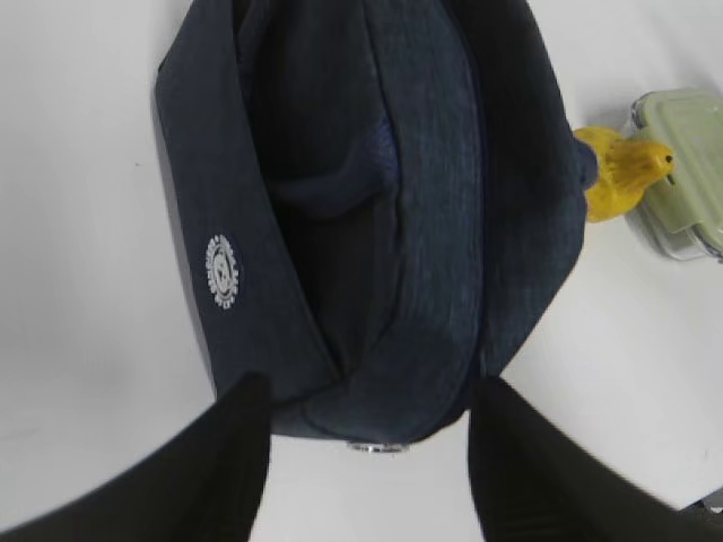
What's farther from the viewpoint: the spot at 695,181 or the spot at 501,416?
The spot at 695,181 lies farther out.
From the camera's point of view, which is nearer: the bag located at 373,203 or the spot at 271,173?
The bag located at 373,203, by the look of it.
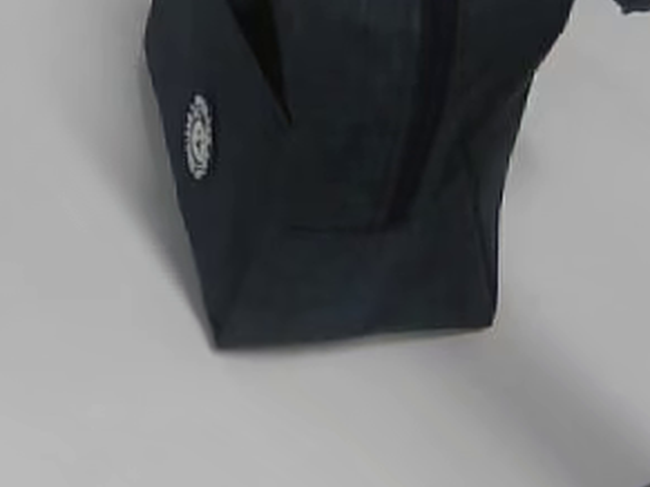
From the camera's point of view, which is nearer: the spot at 552,97 or the spot at 316,454?
The spot at 316,454, by the look of it.
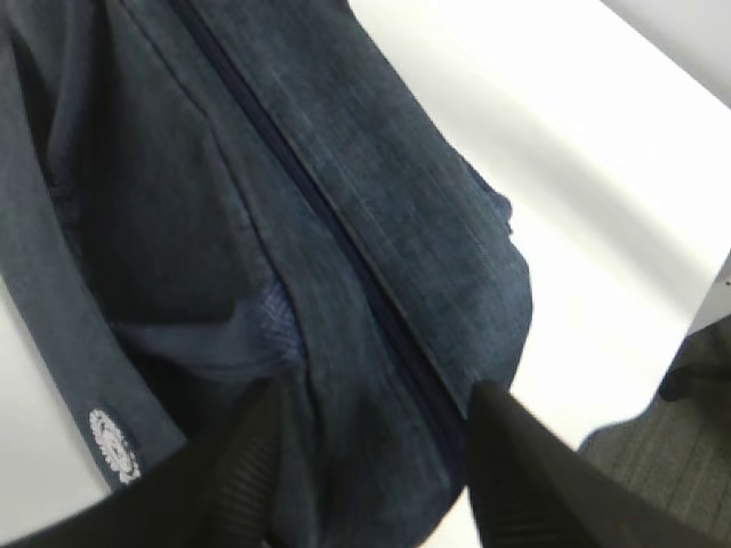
From the camera's point of view, which is nearer: the spot at 721,505 or the spot at 642,378?
The spot at 642,378, by the look of it.
